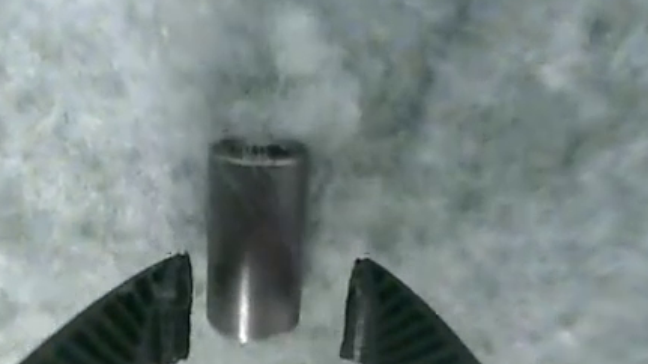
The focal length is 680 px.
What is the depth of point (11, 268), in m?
0.140
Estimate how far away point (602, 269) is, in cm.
13.2
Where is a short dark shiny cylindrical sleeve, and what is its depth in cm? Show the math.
Pixel: (257, 232)
Endpoints: (250, 341), (260, 144)
Apparent span = sqrt((260 - 250)^2 + (341 - 144)^2) = 197 px
Actual span: about 3.6 cm
Depth = focal length * actual span / apparent span = 680 * 3.6 / 197 = 12.4 cm
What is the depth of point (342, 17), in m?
0.121
